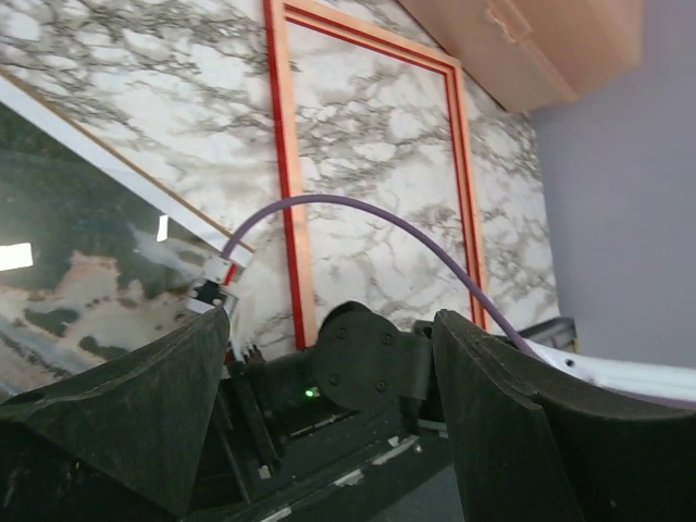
> How far off is pixel (262, 60) from whoever took this picture?
A: 99.5 cm
B: 45.5 cm
C: 217.8 cm
B
> In this picture, how far from the camera is pixel (268, 327)?
A: 24.3 cm
B: 137.8 cm
C: 77.3 cm
D: 43.3 cm
D
> How far from the camera would you say pixel (407, 133) is?
A: 27.7 cm
B: 59.4 cm
B
> Which lies at the greater depth: pixel (546, 296) or pixel (397, 144)?
A: pixel (397, 144)
B: pixel (546, 296)
B
> Between pixel (546, 296) and pixel (397, 144), what's the distance?
A: 44.8 cm
B: 22.1 cm
A
> Tell which is farther away: pixel (212, 33) or pixel (85, 94).
A: pixel (212, 33)
B: pixel (85, 94)
A
